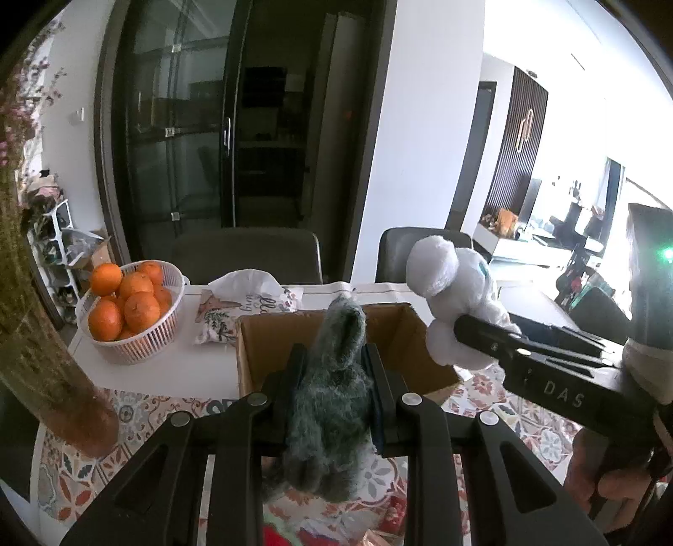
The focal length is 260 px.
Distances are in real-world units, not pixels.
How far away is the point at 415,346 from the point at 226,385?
0.30m

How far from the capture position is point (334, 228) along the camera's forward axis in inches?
66.37

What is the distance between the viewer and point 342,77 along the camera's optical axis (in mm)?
1106

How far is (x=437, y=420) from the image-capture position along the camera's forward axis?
0.07 m

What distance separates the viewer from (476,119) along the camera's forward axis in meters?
2.27

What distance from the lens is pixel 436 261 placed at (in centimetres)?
13.0

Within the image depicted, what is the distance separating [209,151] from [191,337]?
1.14m

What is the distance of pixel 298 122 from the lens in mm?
1278

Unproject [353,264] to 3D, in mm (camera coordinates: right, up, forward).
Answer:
(126, 134, 1619)

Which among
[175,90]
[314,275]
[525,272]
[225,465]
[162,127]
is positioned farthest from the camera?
[525,272]

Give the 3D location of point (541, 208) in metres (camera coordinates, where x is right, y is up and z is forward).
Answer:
(2.722, 1.007, 2.466)

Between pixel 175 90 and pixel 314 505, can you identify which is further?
pixel 175 90

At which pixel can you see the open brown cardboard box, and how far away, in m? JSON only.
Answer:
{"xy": [417, 349], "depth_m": 0.338}

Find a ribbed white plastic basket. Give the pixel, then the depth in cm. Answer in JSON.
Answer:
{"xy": [139, 336], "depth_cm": 32.6}

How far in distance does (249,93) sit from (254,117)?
0.520 ft

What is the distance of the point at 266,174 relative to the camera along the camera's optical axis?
144.1 cm

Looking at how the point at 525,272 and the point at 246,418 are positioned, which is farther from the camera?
the point at 525,272

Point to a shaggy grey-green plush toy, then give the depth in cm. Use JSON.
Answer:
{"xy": [332, 403], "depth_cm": 8.2}

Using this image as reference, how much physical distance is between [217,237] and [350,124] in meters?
1.16

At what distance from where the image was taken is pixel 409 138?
1186 mm
